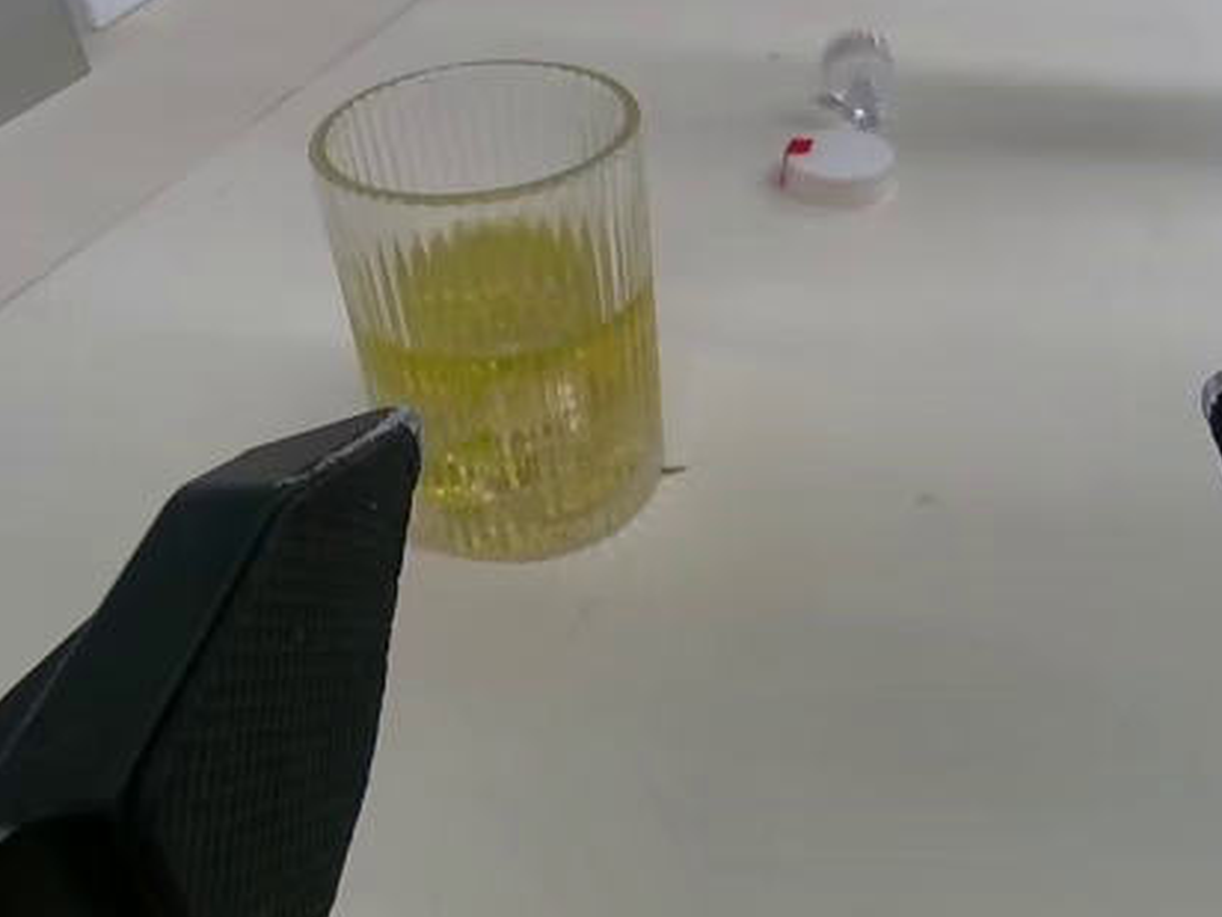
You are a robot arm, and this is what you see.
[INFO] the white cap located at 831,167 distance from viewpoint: 400 millimeters.
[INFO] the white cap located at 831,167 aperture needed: 37 millimeters.
